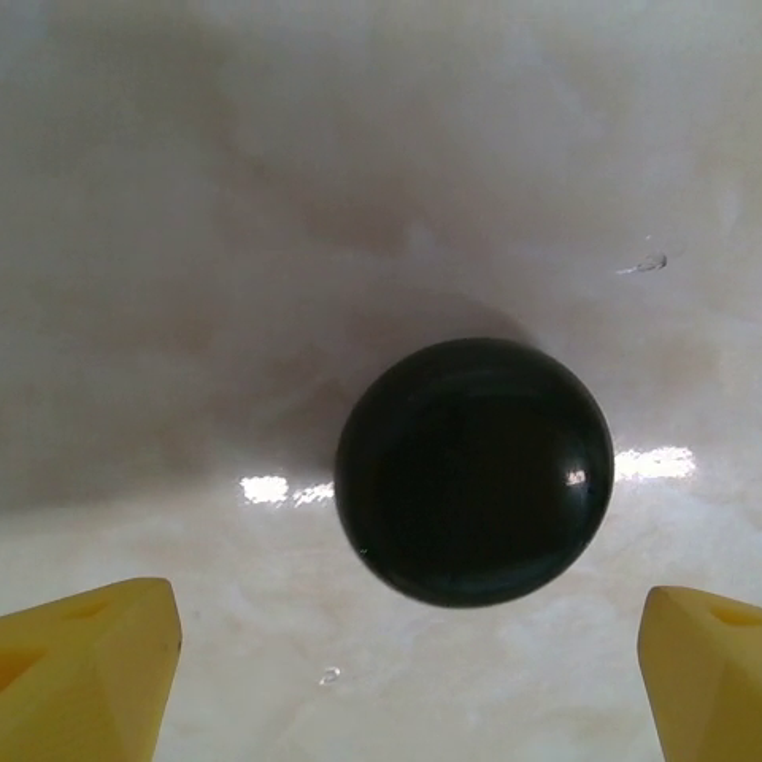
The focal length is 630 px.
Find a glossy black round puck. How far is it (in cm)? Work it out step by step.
Pixel: (473, 470)
Edges: (339, 517), (607, 428)
Size in the image = √((607 − 339)² + (517 − 428)²) = 282 px
Physical size ≈ 4.9 cm
Depth = focal length × physical size ÷ size in the image = 630 × 4.9 ÷ 282 = 10.9 cm
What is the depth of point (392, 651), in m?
0.135
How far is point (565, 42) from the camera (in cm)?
10.3
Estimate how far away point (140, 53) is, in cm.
9.5
